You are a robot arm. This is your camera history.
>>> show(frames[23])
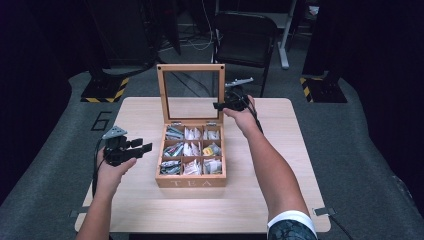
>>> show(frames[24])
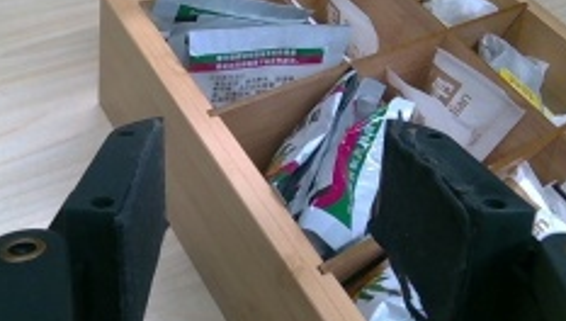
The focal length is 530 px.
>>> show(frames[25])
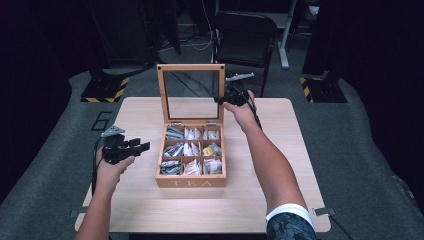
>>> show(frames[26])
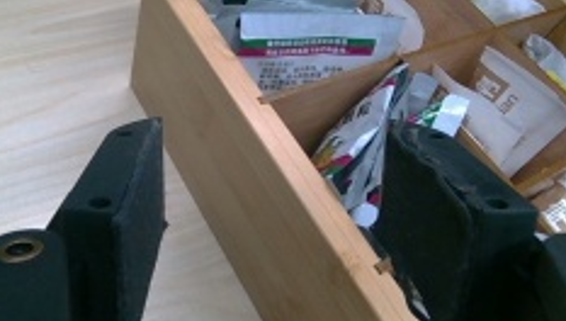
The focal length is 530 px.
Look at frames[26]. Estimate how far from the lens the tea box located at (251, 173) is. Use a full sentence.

The distance between the lens and the tea box located at (251, 173) is 19.2 cm.

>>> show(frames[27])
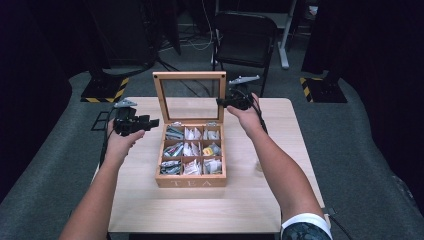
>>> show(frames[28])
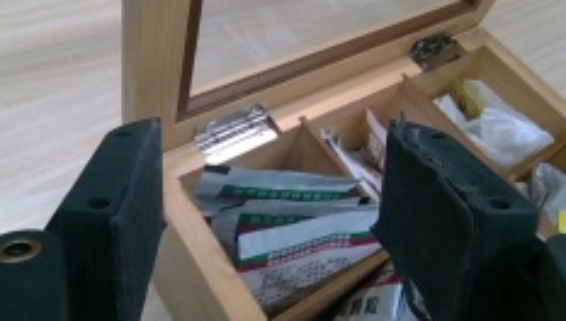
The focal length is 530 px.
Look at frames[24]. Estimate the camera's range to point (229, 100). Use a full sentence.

Looking through the camera, point (229, 100) is about 22.1 cm away.

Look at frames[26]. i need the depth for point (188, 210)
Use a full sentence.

In camera coordinates, point (188, 210) has a depth of 24.0 cm.

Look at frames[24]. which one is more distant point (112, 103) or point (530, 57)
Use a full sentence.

Between point (112, 103) and point (530, 57), the more distant from the lens is point (530, 57).

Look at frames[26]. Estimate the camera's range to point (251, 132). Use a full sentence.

The camera depth at point (251, 132) is 18.3 cm.

